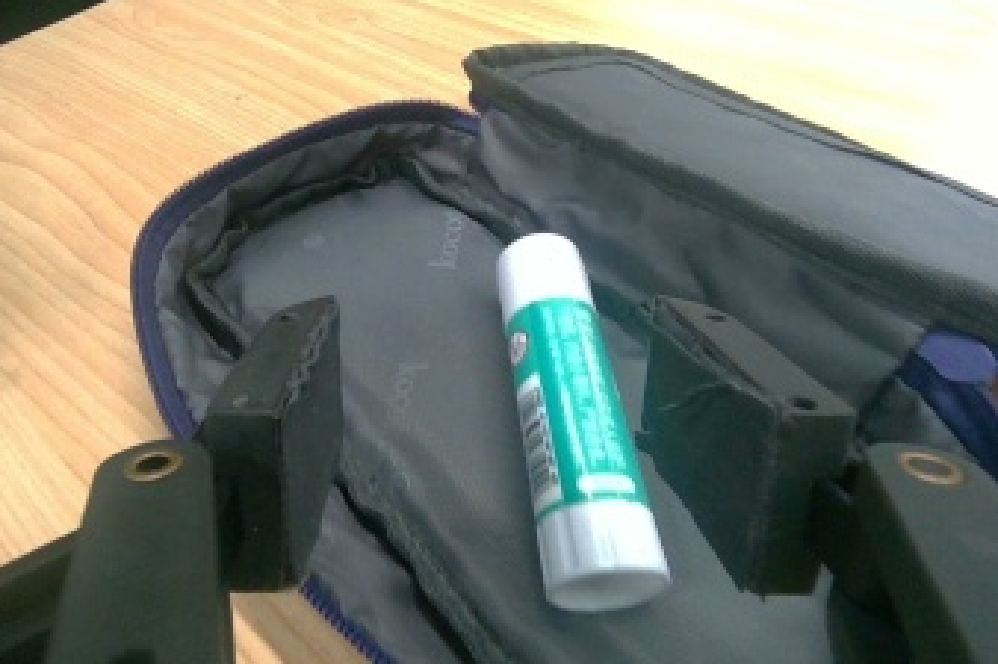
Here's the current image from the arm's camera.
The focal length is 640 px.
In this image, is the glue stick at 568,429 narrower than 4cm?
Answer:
Yes.
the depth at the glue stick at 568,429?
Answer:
The glue stick at 568,429 sits about 14.5cm away.
